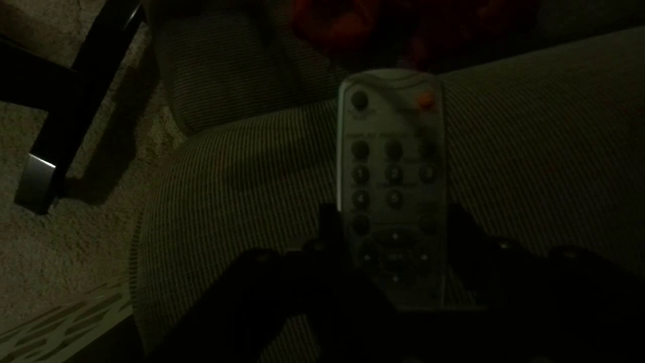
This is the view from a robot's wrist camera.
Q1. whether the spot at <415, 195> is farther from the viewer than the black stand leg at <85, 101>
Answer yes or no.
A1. no

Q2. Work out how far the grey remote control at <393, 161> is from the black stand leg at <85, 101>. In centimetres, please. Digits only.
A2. 98.4

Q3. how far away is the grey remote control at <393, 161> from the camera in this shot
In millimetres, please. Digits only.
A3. 158

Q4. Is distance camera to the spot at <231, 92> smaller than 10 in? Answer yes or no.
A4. no

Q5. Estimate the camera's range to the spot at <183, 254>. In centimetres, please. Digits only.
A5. 34.6

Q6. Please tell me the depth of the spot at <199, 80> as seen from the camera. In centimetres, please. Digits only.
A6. 58.6

